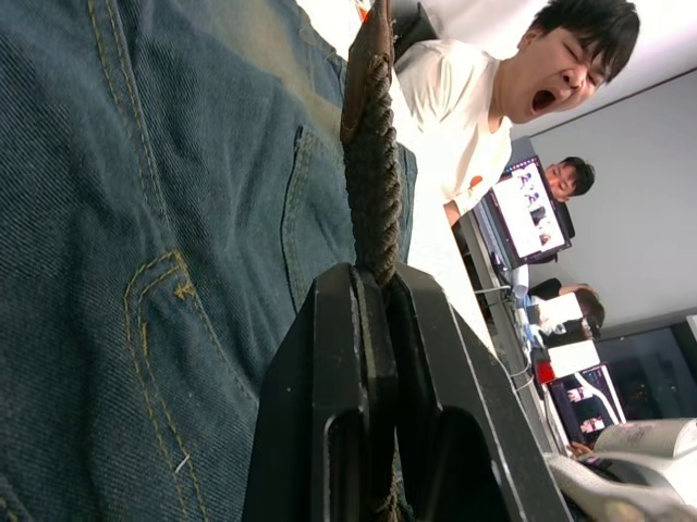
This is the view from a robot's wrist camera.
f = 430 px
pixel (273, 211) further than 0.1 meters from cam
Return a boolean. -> True
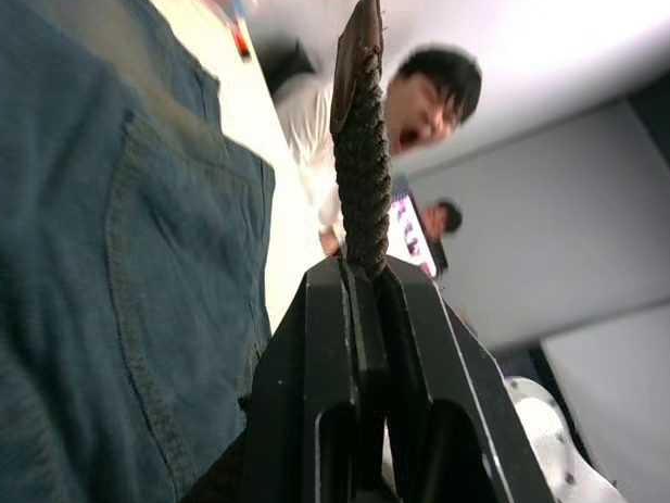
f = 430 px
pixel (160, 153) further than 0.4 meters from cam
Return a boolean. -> False
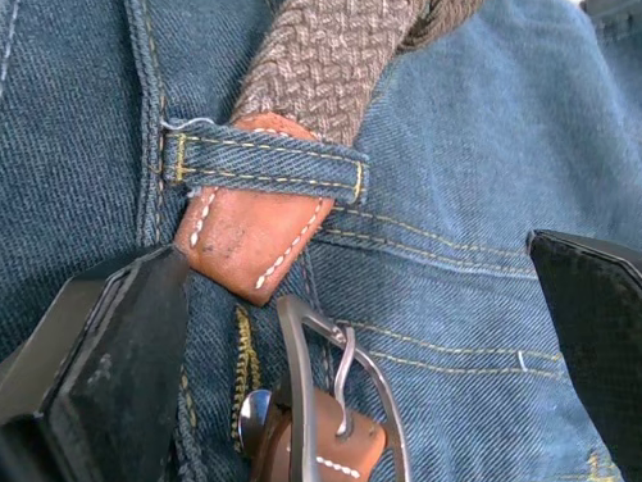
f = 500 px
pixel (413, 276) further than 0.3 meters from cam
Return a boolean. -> False
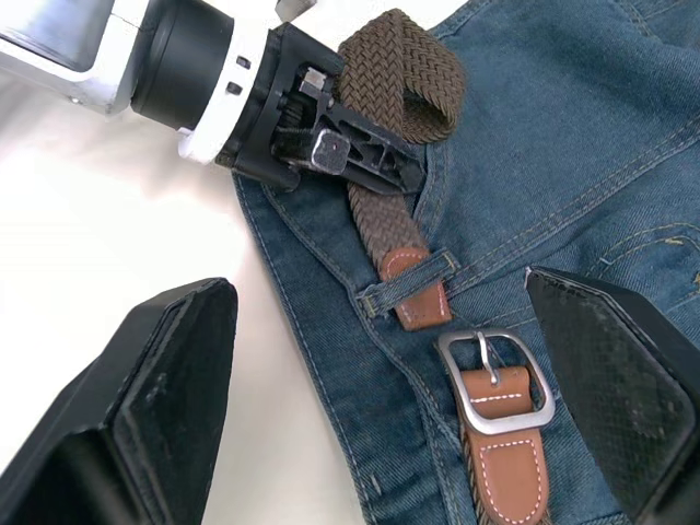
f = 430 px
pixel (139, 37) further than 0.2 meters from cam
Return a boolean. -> False
